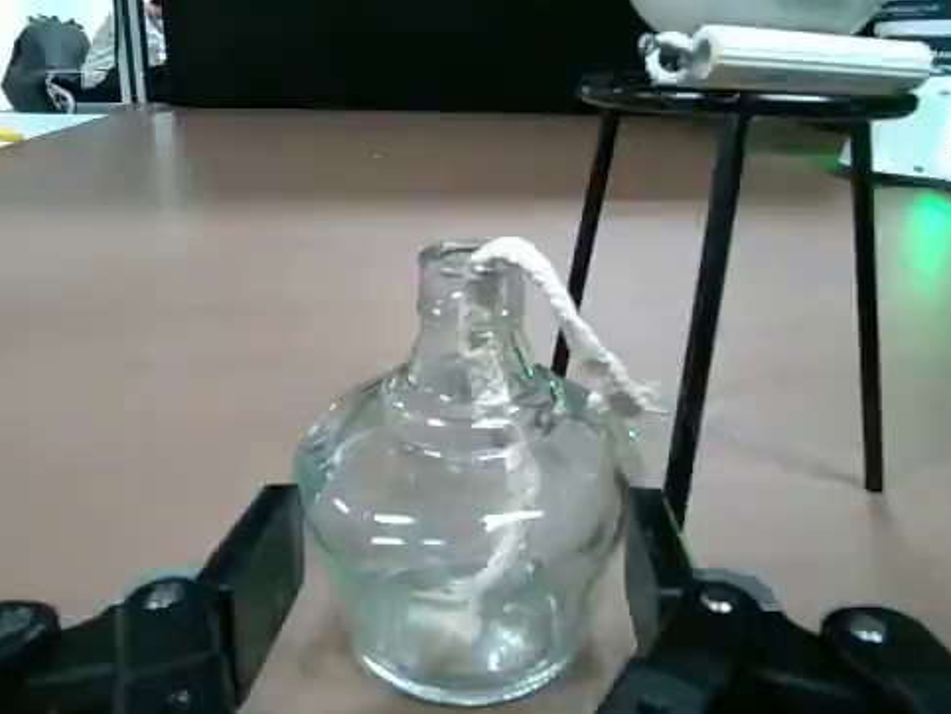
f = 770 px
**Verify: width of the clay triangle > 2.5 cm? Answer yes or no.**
no

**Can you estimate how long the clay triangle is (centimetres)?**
Based on the photo, the length of the clay triangle is estimated at 5.8 cm.

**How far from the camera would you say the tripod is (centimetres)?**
The range from the camera to the tripod is 17.7 cm.

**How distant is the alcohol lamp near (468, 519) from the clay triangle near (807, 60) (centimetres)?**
The estimated distance from the alcohol lamp to the clay triangle is 11.1 cm.

